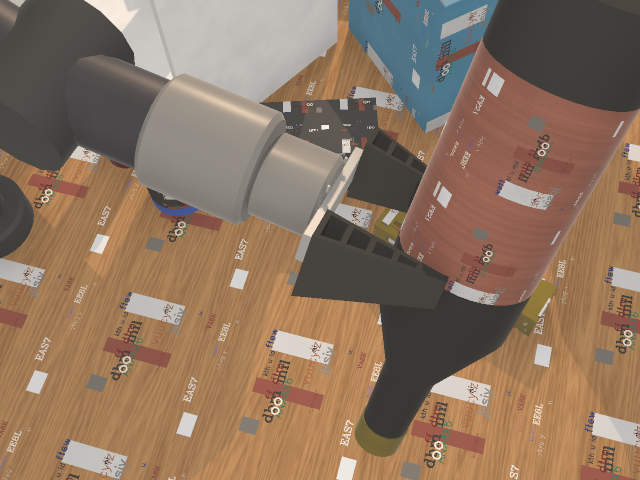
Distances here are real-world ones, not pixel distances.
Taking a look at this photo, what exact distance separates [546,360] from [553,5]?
503 mm

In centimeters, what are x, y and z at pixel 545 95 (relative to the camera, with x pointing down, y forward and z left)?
(-5.9, 32.4, -9.2)

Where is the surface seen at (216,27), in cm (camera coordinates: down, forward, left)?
(-20.0, 74.8, 9.8)

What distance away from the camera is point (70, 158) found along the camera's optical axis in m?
0.869

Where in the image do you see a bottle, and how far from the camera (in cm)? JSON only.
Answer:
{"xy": [505, 188], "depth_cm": 35.0}

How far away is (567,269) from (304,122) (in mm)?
301

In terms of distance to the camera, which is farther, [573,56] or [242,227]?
[242,227]

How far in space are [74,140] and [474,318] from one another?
23.0 cm

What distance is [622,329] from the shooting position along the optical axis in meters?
0.763

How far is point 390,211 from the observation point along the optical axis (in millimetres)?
785

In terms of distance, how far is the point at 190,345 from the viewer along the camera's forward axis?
0.767 m

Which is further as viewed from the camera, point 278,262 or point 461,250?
point 278,262

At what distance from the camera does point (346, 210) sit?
2.724 feet

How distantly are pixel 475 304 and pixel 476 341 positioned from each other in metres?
0.026

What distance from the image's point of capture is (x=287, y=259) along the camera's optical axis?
0.806 metres

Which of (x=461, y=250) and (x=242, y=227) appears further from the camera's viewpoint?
(x=242, y=227)

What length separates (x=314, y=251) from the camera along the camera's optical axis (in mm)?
364

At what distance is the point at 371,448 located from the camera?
48.7 centimetres
